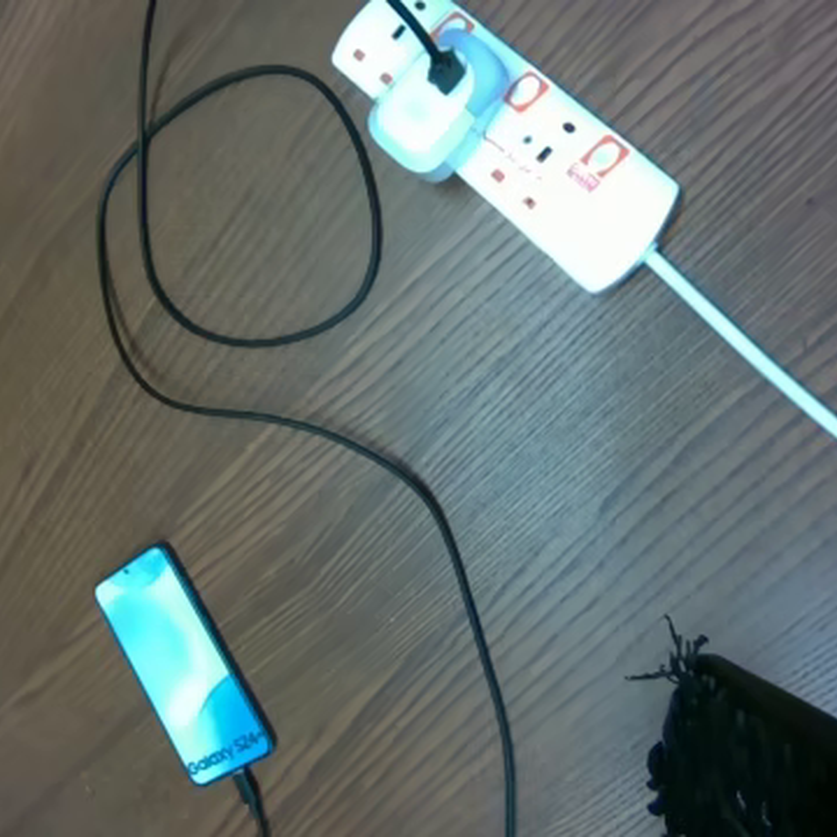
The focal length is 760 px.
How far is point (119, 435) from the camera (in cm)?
53.8
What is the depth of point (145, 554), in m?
0.527
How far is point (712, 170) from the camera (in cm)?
37.5
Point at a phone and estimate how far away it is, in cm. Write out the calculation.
Pixel: (161, 624)
Edge pixels: (128, 562), (238, 770)
Span in the image = √((238 − 128)² + (770 − 562)²) = 235 px
True span ≈ 15.9 cm
Distance = focal length × true span ÷ span in the image = 760 × 15.9 ÷ 235 = 51.4 cm
